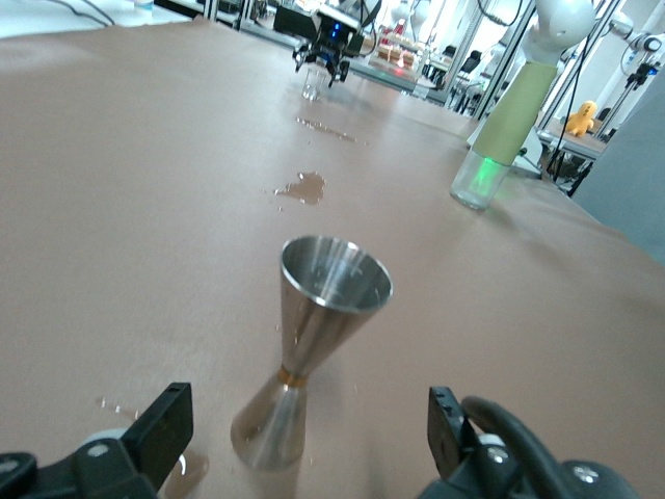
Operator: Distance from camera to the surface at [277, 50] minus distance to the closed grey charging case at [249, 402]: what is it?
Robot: not visible
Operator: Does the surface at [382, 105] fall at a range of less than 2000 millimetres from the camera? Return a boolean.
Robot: true
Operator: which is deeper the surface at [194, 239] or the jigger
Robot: the surface at [194, 239]
